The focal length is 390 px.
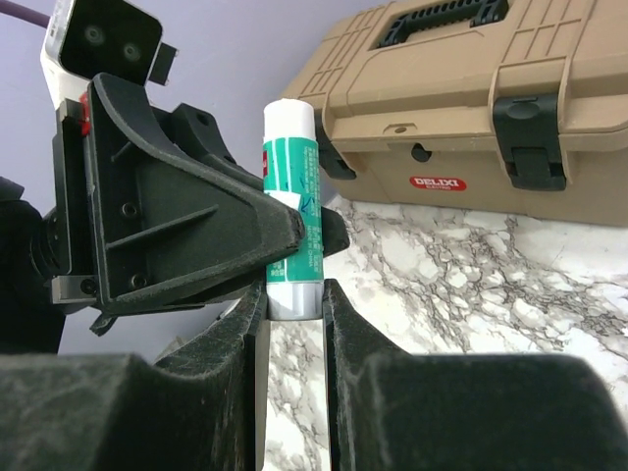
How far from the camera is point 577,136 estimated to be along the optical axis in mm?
309

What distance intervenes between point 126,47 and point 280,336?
0.168 metres

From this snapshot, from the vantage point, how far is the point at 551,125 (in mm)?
312

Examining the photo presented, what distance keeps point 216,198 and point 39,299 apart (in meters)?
0.148

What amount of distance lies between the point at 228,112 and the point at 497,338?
1.588 ft

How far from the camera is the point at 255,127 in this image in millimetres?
624

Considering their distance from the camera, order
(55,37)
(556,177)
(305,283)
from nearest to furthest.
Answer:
(305,283) → (55,37) → (556,177)

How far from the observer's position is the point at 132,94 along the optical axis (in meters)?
0.166

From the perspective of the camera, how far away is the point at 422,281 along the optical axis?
50.9cm

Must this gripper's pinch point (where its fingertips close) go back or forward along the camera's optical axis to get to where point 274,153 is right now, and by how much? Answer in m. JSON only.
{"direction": "back", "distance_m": 0.023}

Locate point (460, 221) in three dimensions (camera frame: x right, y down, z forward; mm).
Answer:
(199, -24, 531)

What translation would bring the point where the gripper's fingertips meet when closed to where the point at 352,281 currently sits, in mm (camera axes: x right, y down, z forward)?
(59, 44, 422)

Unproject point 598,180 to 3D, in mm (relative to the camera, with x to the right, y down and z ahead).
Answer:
(268, -55, 362)

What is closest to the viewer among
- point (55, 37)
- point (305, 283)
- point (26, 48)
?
point (305, 283)

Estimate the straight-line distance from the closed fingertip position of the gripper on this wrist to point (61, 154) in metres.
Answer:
0.114

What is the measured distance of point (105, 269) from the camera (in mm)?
142

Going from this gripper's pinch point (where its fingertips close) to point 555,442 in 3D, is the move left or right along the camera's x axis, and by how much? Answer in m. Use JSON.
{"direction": "right", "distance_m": 0.024}

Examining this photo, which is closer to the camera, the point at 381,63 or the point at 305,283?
the point at 305,283

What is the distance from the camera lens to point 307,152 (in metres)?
0.128

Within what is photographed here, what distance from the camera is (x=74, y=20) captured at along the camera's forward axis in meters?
0.171

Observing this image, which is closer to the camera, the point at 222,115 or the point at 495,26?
the point at 495,26

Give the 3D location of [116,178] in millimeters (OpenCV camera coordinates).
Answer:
(-81, -24, 154)

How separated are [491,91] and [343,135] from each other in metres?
0.182

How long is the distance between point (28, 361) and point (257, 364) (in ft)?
0.154

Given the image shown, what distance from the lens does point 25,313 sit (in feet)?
0.715

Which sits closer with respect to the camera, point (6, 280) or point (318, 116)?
point (6, 280)

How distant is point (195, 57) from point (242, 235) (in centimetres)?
50.4
